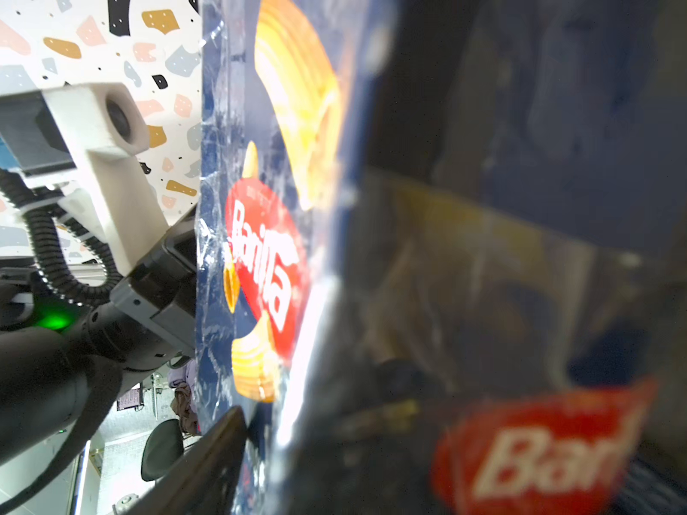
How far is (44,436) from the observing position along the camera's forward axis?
0.159 metres

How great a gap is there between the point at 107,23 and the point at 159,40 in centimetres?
5.7

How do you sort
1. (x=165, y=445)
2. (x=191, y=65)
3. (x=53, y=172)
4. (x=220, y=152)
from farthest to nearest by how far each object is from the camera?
(x=165, y=445) > (x=191, y=65) > (x=53, y=172) > (x=220, y=152)

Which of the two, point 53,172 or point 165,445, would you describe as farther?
point 165,445

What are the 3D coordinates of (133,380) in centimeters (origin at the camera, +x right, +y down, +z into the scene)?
(-13.8, 7.6, 20.1)

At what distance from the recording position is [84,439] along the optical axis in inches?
7.09

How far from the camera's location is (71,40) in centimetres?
40.2

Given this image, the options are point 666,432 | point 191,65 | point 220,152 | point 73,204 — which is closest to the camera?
point 666,432

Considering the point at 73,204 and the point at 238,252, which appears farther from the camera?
the point at 73,204

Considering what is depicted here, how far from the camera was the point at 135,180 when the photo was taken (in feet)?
0.572

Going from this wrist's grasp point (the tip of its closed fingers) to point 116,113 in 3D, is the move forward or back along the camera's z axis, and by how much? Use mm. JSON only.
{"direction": "forward", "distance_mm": 64}

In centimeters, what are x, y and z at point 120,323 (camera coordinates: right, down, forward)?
(-13.4, 3.7, 18.4)

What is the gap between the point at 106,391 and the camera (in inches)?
7.37

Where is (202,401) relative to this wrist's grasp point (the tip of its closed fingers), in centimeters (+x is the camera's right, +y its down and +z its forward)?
(-6.5, 0.8, 3.4)

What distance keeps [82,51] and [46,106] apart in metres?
0.400

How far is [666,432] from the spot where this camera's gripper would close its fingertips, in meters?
0.084

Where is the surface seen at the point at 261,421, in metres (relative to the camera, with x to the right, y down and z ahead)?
(-0.020, 0.038, 0.074)

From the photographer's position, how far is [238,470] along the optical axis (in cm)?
7.8

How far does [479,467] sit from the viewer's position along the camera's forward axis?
56mm

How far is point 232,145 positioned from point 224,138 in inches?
0.44

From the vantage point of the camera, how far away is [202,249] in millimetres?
130

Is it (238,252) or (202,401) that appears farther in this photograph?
(202,401)

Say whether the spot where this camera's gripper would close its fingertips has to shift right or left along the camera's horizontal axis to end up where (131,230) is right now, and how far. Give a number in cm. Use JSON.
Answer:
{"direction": "left", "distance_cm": 12.1}

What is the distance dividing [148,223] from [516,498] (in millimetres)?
205

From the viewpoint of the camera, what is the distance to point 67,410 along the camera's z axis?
6.56 inches

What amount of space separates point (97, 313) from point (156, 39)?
0.413 m

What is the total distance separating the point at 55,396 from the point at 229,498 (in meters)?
0.146
